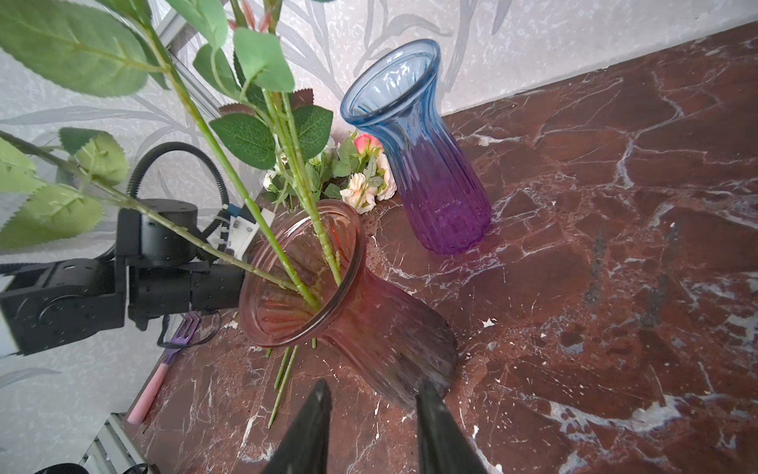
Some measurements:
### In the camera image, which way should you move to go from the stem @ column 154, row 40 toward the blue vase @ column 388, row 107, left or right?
Right.

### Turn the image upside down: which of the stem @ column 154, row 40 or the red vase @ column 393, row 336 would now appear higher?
The red vase.

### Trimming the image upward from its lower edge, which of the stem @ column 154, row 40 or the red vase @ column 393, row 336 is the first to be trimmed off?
The red vase.

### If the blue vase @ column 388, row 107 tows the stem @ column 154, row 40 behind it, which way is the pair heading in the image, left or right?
Right.

